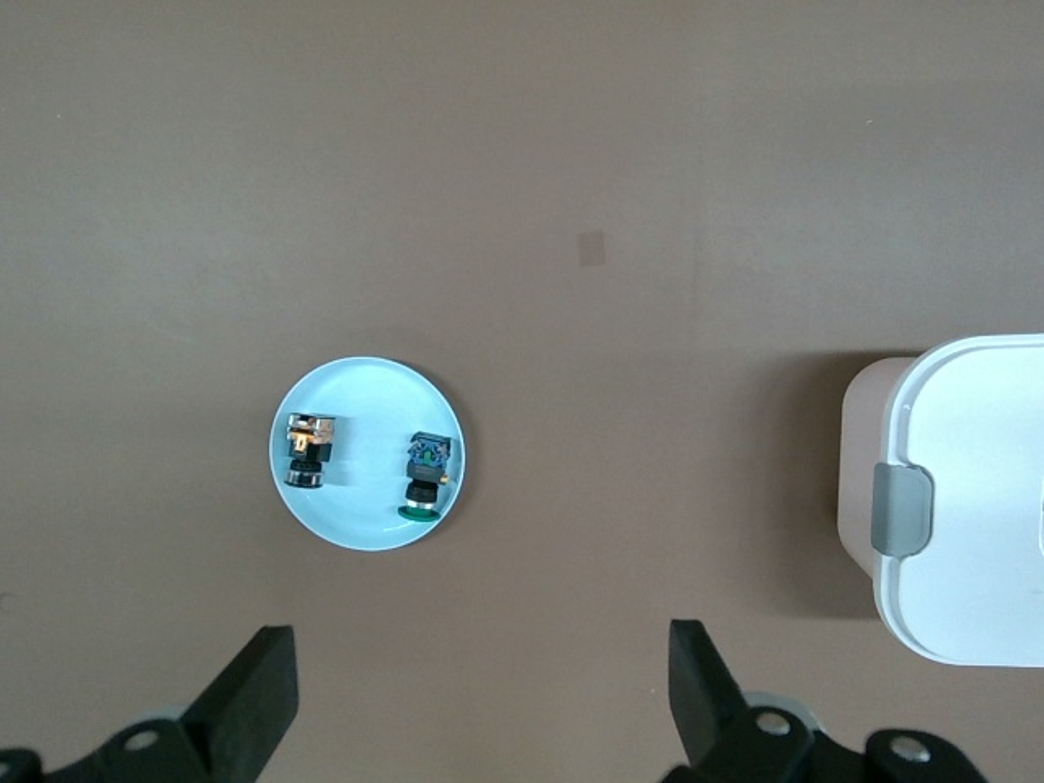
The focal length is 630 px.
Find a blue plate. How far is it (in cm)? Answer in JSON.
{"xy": [382, 400], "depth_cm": 58.9}
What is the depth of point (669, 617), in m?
0.606
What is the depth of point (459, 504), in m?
0.603
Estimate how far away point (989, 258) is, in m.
0.549
